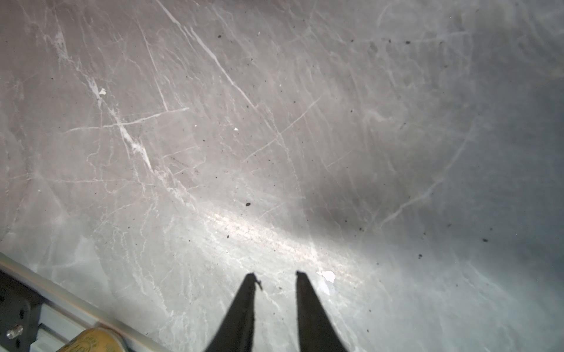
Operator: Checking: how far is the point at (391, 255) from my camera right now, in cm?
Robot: about 14 centimeters
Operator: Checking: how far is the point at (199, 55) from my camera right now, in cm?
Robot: about 16 centimeters
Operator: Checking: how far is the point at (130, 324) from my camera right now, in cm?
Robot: about 19 centimeters
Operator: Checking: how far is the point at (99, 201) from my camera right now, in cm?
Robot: about 19 centimeters
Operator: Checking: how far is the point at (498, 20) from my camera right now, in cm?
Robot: about 12 centimeters
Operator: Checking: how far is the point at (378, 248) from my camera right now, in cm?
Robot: about 14 centimeters
